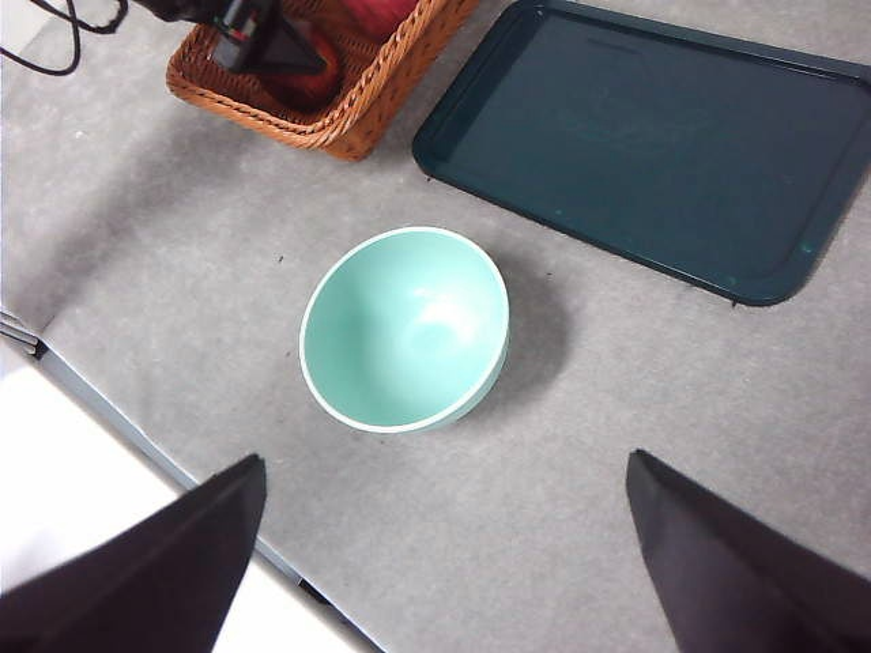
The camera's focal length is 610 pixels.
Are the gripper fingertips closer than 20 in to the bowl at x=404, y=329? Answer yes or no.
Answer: yes
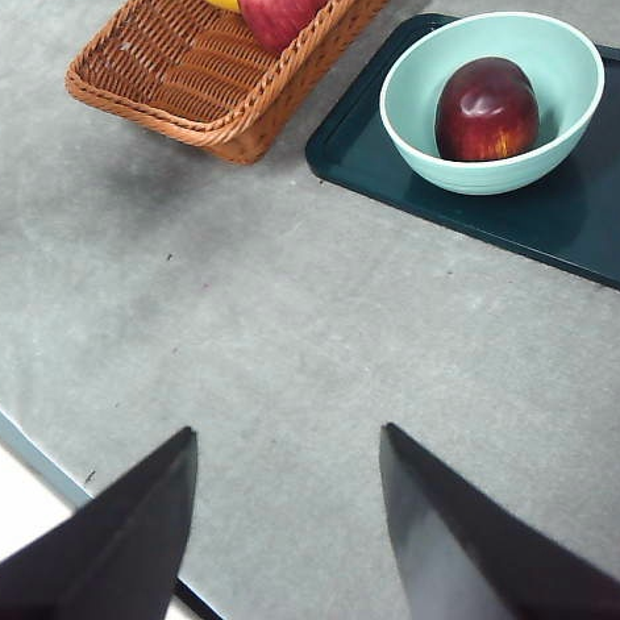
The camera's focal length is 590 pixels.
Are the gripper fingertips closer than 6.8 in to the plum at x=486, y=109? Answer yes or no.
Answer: no
